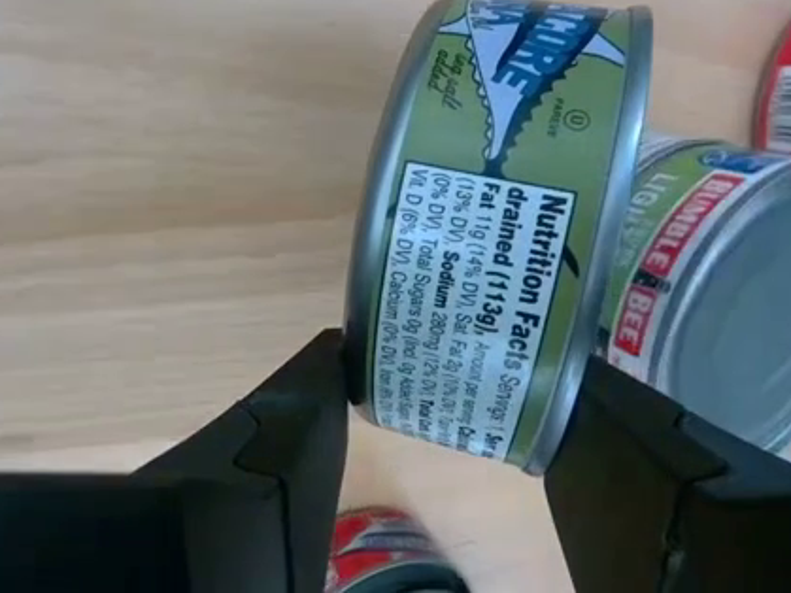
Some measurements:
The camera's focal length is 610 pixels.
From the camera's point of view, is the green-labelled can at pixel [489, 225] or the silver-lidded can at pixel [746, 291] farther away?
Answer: the silver-lidded can
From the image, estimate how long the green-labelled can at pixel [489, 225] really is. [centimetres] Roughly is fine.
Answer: 7 cm
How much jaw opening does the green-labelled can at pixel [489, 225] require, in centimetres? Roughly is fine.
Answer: 3 cm
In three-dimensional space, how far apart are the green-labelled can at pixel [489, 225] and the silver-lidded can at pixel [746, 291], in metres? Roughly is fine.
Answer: 0.09 m
